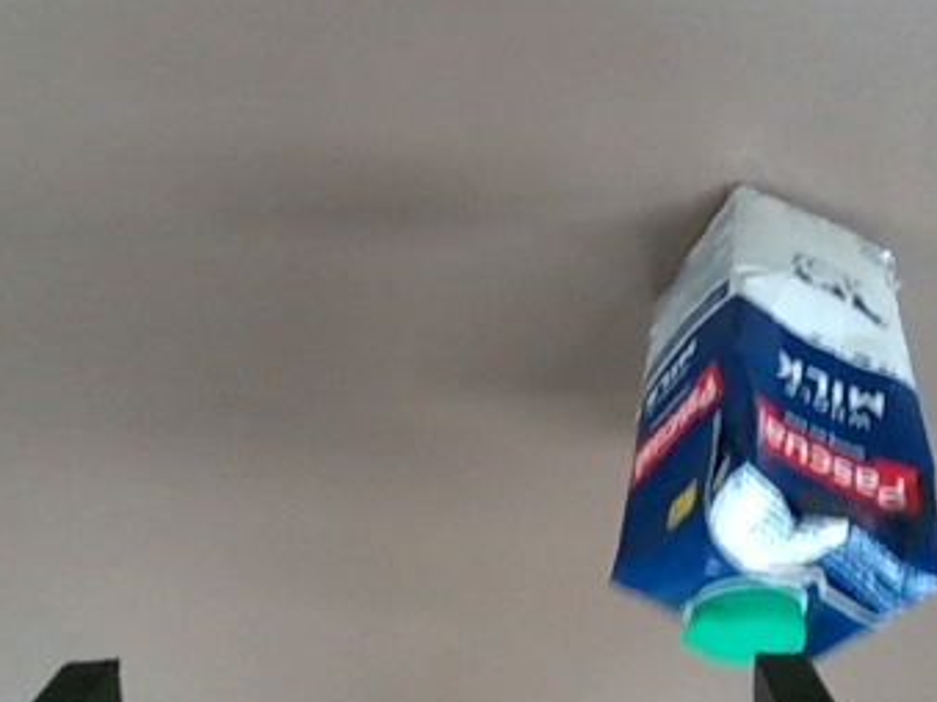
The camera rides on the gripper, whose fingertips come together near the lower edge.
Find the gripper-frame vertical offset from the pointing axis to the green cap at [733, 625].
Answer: 4.7 centimeters down
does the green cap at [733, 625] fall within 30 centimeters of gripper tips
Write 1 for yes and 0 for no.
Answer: 1
